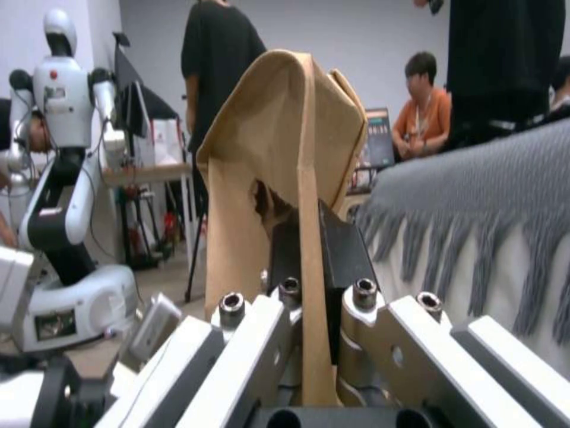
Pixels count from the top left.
Need to know if the point at [509, 224] is further from the camera than the point at [291, 259]. True or false?
true
What's the distance to the point at [44, 303] from the camera position, in centimeters? Just the number.
120.0
How far into the scene is the point at [547, 173], counting from the camera, in centimeters? Just the number.
28.3
How far does the point at [70, 296] lie from the point of view of this shot, in centimeters? Just the number.
121.3
please estimate depth for the point at [537, 315]
I need it in centimeters. Just the number.
27.7
Distance from the point at [537, 315] to the point at [545, 211], in centimeters? Just the number.
7.6
